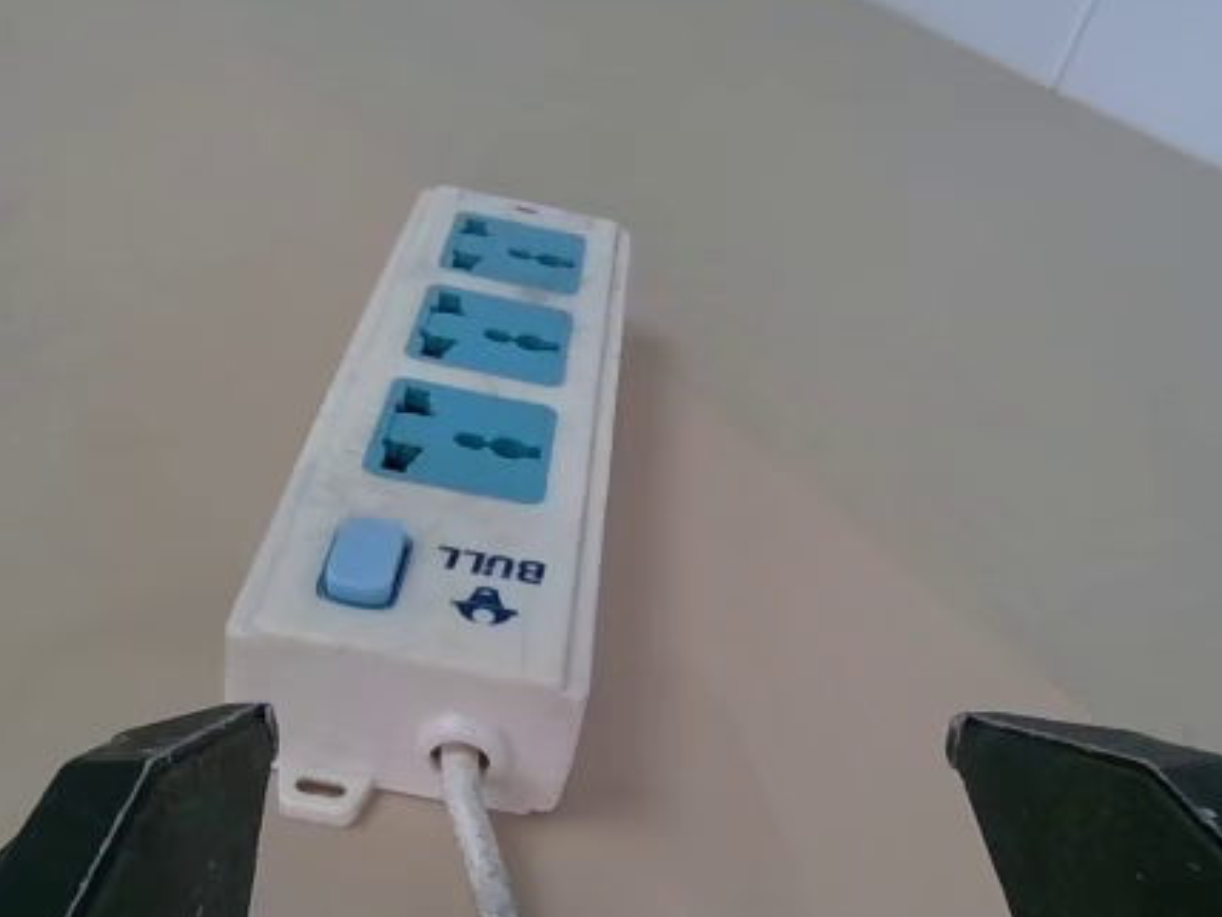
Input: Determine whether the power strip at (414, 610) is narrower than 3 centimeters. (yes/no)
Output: No
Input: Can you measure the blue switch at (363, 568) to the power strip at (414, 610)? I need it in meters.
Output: About 0.01 meters
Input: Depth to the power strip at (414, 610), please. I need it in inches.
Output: About 7 inches
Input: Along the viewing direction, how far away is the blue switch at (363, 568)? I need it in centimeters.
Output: About 18 centimeters
